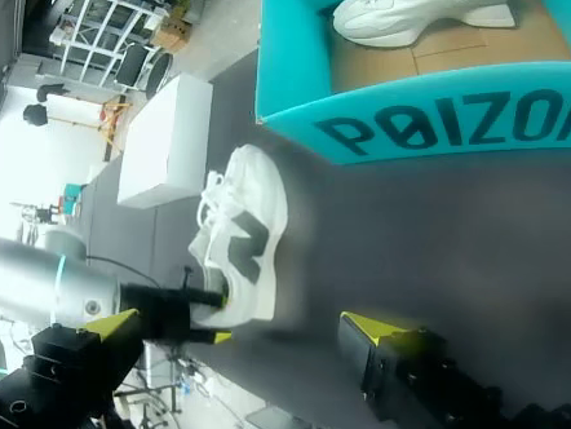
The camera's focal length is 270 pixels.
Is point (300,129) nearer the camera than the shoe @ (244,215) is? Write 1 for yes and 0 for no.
1
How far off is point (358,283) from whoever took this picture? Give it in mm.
Its depth is about 337 millimetres.
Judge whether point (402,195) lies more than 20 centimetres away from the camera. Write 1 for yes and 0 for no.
1
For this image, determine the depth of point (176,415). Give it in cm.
About 194.9 centimetres.
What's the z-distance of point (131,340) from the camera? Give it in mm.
Depth: 96 millimetres.
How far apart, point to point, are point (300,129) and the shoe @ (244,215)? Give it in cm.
About 17.2 centimetres.
